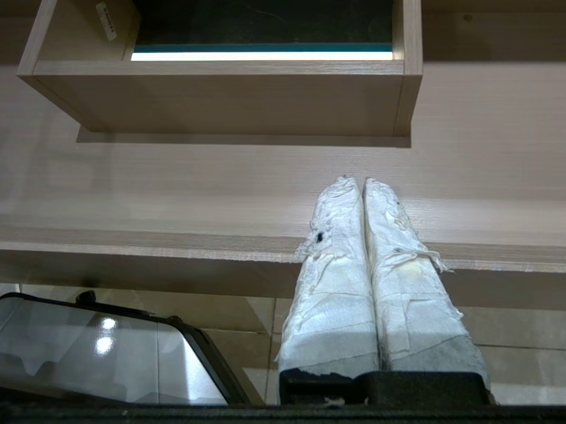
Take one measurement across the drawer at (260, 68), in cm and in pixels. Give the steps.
True size ≈ 41.2 cm
Edge pixels: (19, 68), (421, 68)
Size in pixels = 421 - 19 = 402 px
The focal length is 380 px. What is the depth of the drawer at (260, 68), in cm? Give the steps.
Depth = focal length · true size / size in pixels = 380 · 41.2 / 402 = 38.9 cm
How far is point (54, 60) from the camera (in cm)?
42.7
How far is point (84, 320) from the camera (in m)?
0.443
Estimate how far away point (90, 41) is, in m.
0.482
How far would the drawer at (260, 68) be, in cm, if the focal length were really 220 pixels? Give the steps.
Depth = focal length · true size / size in pixels = 220 · 41.2 / 402 = 22.5 cm
